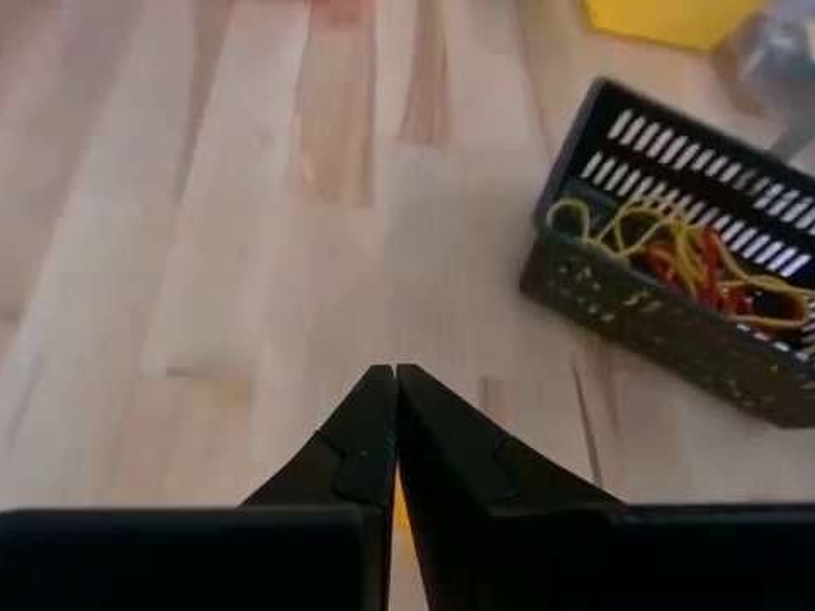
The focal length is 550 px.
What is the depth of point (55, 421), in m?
0.19
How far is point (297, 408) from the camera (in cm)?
20.4
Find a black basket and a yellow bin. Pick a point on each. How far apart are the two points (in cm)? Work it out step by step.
Black basket: pixel (803, 231), depth ≈ 25.5 cm
Yellow bin: pixel (698, 31), depth ≈ 37.1 cm
Difference across the image ≈ 15.3 cm
Depth difference = 37.1 - 25.5 = 11.6 cm
Total distance = √(difference across the image² + depth difference²) = √(15.3² + 11.6²) = 19.2 cm
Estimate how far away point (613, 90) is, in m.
0.25
